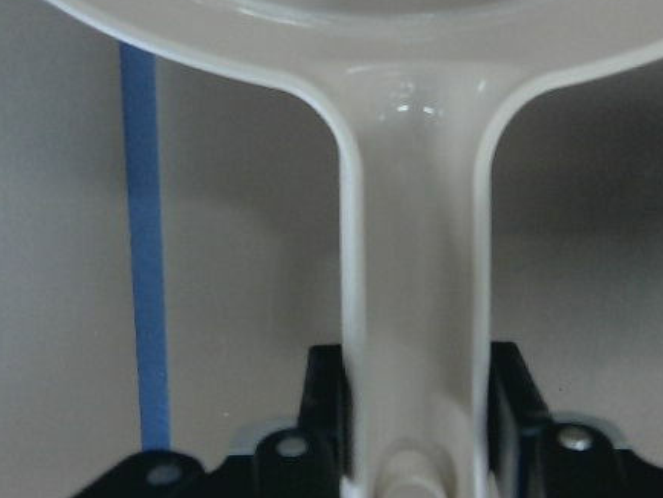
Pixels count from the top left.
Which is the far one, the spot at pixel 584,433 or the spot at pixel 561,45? the spot at pixel 561,45
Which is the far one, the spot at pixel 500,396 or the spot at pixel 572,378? the spot at pixel 572,378
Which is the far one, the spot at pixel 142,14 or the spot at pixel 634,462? the spot at pixel 142,14
